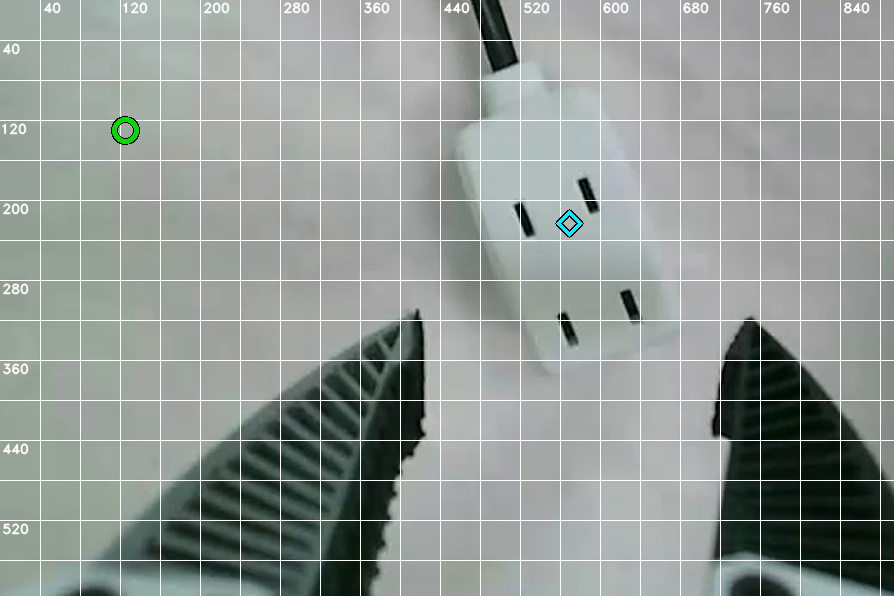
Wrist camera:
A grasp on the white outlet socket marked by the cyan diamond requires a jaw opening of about 2.8 centimetres.
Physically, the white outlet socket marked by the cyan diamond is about 5.6 centimetres in length.
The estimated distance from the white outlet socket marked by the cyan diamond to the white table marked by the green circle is 9.3 centimetres.
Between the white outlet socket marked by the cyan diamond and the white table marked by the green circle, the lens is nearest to the white outlet socket.
